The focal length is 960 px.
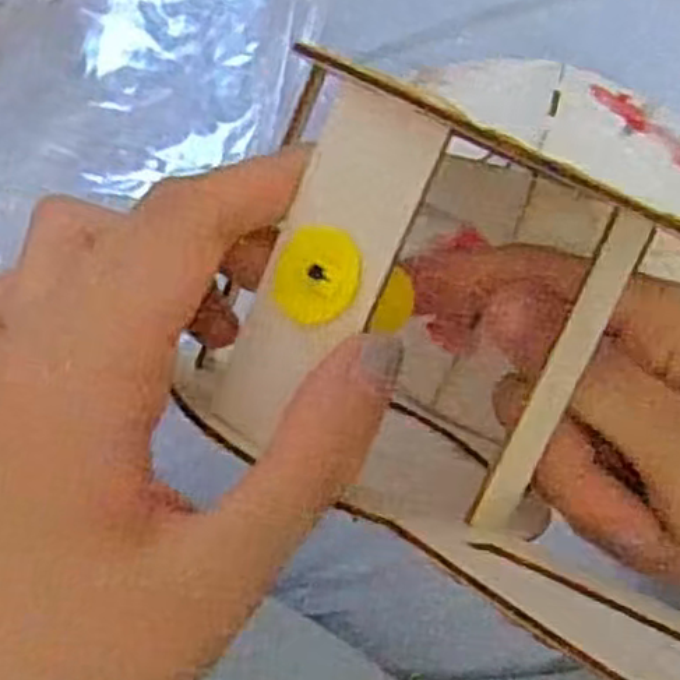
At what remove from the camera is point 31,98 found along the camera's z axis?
0.539 m

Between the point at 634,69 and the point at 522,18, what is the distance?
0.064 metres

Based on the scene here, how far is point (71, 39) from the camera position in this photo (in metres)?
0.539

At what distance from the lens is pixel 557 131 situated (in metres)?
0.314

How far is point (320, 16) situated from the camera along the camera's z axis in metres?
0.515

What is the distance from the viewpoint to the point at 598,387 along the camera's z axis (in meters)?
0.234

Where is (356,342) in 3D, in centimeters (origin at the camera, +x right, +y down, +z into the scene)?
(0.5, 0.1, 20.8)

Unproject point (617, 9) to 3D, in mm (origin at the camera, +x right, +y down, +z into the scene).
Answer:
(145, -170, 486)

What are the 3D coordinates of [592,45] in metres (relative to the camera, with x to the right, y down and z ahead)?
(0.132, -0.151, 0.487)

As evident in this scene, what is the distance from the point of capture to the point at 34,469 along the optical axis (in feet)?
0.698

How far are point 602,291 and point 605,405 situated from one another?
0.107ft

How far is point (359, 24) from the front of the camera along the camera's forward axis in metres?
0.511

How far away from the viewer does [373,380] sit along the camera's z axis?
0.208 meters

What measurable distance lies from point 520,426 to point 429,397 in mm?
84

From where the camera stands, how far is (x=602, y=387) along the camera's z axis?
0.234m
